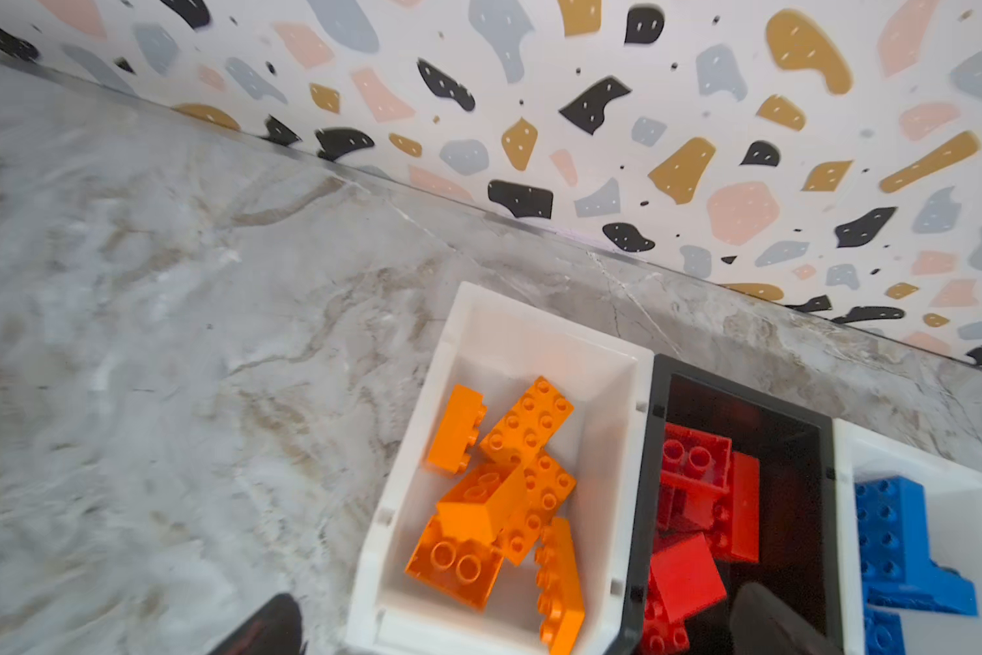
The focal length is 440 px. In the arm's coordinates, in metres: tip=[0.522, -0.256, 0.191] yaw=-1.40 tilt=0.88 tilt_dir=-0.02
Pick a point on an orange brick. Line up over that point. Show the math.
Orange brick: pixel (560, 602)
Spot straight below the gripper: (443, 589)
Offset right in the picture ≈ 0.055 m
Offset up in the picture ≈ -0.004 m
Picture right, in the arm's axes = (cos(yaw), sin(yaw)) = (cos(-1.40), sin(-1.40)) = (0.170, -0.985)
Picture up, in the arm's axes = (-sin(yaw), cos(yaw)) = (0.985, 0.170)
Move = offset right * picture right + offset up * picture up = 0.055 * (0.170, -0.985) + (-0.004) * (0.985, 0.170) = (0.005, -0.055) m
Target = tip + move = (0.522, -0.256) + (0.005, -0.055) = (0.527, -0.311) m
Distance to move = sqrt(0.005^2 + (-0.055)^2) = 0.055 m
Already lined up (within 0.02 m)? 0.055 >= 0.02, so no
